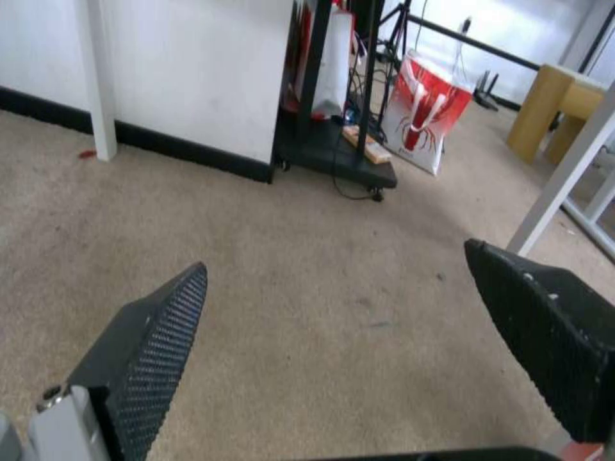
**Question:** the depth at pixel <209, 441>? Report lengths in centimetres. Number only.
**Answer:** 44.8

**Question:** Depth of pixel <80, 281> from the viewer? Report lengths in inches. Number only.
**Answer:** 22.3

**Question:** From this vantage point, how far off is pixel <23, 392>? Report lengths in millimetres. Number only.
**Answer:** 432

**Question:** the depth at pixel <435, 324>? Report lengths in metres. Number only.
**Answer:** 0.739

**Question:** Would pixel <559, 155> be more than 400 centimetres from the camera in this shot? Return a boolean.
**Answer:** False

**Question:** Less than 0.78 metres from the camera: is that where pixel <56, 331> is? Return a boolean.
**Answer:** True

